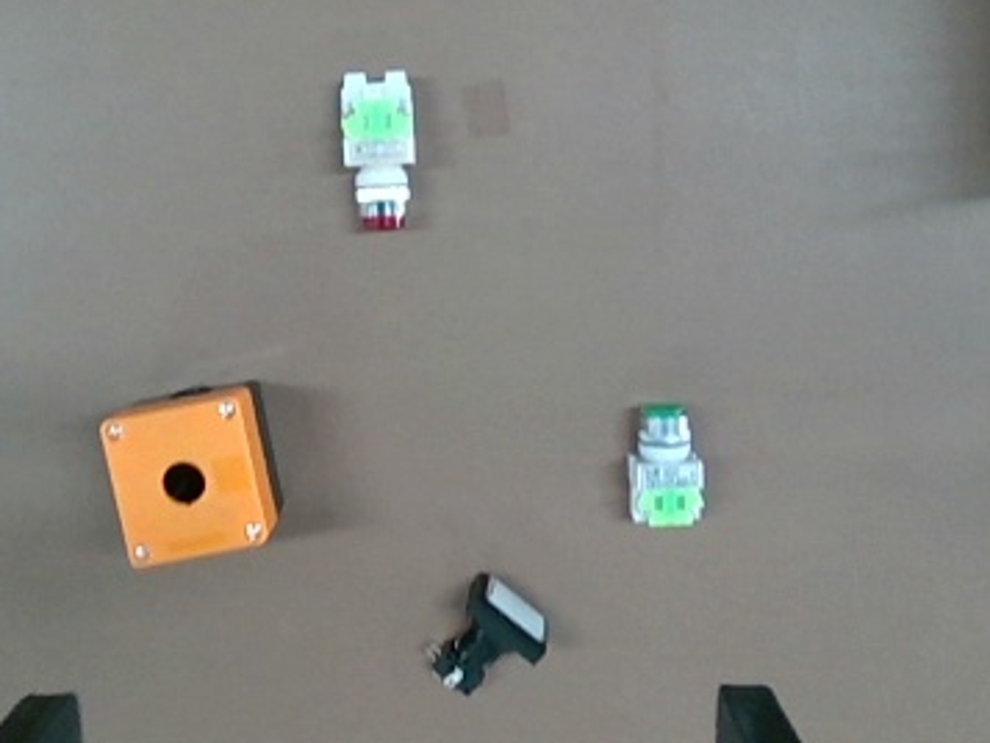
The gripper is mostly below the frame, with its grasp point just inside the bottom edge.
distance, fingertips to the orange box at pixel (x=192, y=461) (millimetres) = 402
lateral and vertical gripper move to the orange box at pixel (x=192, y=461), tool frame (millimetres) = left by 133, then down by 49
